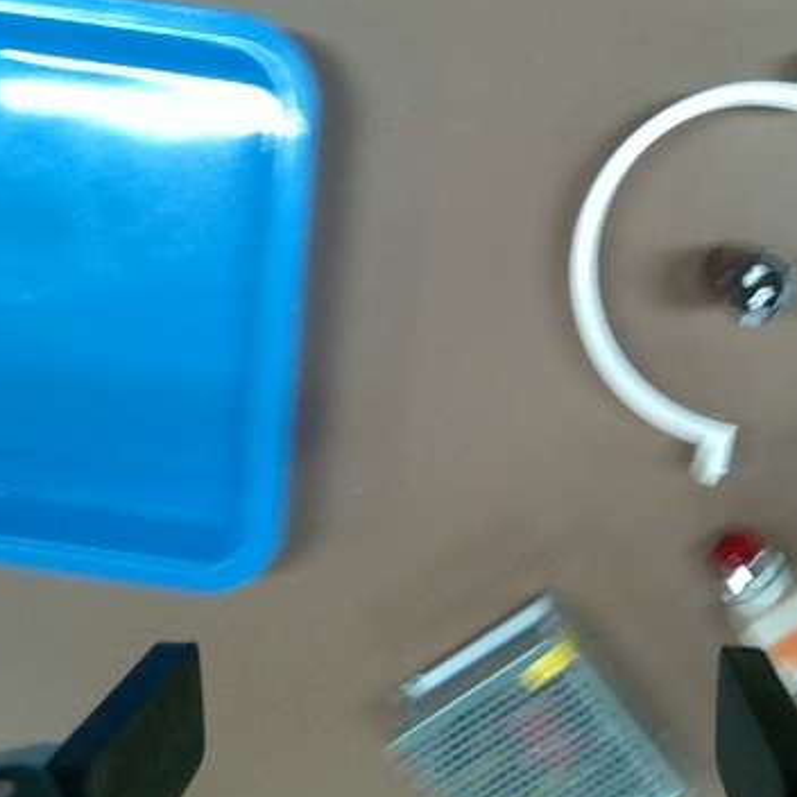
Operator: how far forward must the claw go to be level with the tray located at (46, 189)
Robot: 0.257 meters more.
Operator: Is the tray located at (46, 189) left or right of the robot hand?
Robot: Left, I think.
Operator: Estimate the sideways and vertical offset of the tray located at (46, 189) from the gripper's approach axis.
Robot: You'd move 0.210 meters left and 0.122 meters up.
